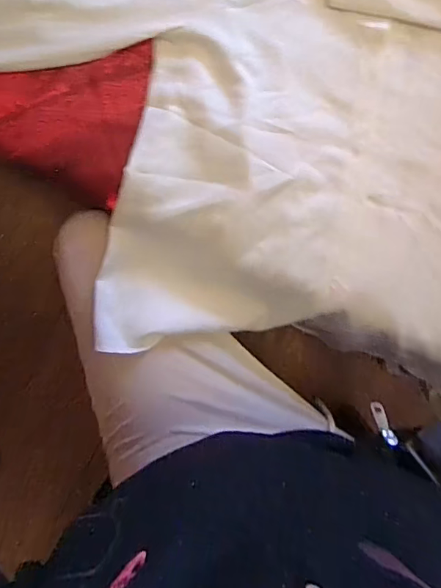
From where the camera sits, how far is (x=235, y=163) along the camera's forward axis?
0.44 m

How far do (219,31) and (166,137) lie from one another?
136 mm

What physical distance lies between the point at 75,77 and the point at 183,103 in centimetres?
13.0

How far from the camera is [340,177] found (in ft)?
1.54

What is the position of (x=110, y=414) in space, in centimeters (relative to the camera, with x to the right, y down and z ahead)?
(-11.7, 11.1, 51.8)

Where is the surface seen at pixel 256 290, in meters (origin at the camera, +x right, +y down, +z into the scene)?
(0.038, -0.014, 0.497)

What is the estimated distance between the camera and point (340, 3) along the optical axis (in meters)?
0.44

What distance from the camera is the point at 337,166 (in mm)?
466

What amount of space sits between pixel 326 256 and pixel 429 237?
117 mm

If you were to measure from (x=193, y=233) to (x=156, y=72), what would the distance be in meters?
0.18

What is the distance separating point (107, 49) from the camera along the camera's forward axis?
1.442 ft

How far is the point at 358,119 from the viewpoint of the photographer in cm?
46.5

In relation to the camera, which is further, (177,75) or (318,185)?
(318,185)

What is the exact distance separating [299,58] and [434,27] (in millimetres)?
170

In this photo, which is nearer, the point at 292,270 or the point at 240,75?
the point at 240,75

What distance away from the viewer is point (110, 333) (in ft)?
1.56

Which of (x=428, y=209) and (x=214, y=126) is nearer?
(x=214, y=126)

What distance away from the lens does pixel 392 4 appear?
44.5cm

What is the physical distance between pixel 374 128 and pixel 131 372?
0.38 meters

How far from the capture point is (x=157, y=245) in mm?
460

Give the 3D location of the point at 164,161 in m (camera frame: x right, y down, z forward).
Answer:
(-0.058, -0.139, 0.430)
